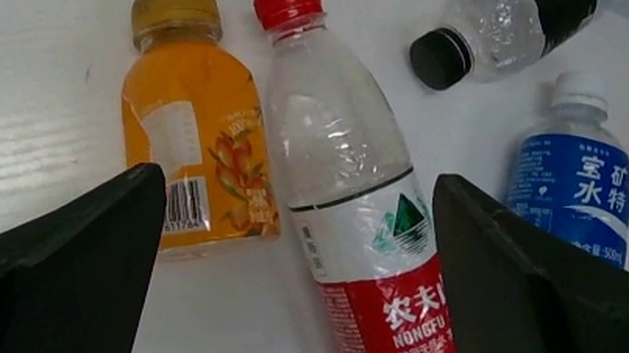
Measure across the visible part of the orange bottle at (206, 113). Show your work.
True size ≈ 5.7 cm
Edges: (124, 127), (258, 105)
Size in the image = √((258 - 124)² + (127 - 105)²) = 136 px
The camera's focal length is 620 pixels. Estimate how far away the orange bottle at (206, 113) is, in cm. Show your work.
Distance = focal length · true size / size in the image = 620 · 5.7 / 136 = 26.0 cm
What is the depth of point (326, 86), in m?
0.28
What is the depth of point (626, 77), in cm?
42.6
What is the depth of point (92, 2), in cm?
28.8
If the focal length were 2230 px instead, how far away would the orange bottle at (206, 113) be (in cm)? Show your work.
Distance = focal length · true size / size in the image = 2230 · 5.7 / 136 = 93.5 cm
